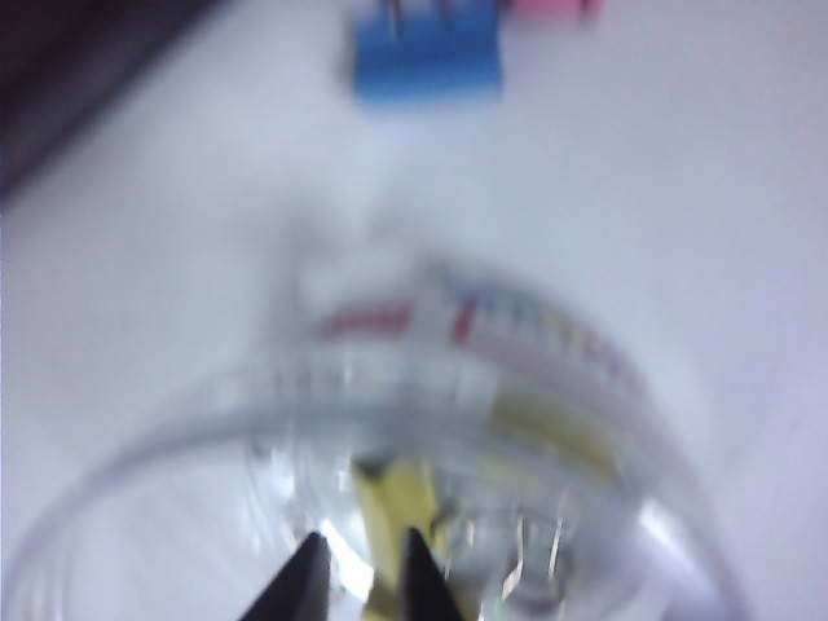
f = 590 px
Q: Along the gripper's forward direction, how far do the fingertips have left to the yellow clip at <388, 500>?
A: 2.9 cm
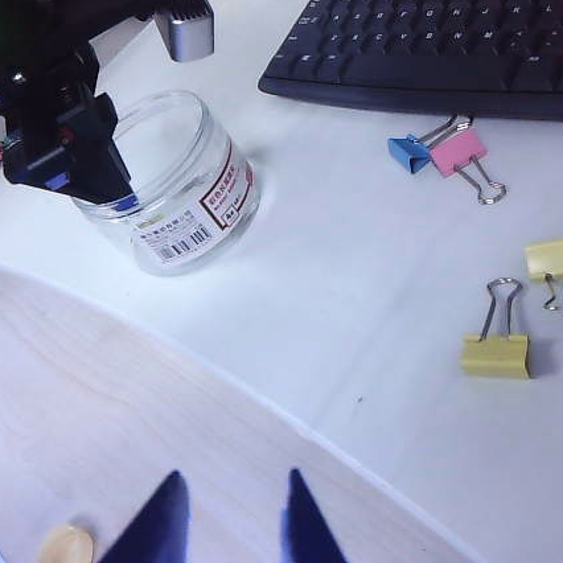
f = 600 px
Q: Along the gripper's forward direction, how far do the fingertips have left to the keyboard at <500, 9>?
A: 31.2 cm
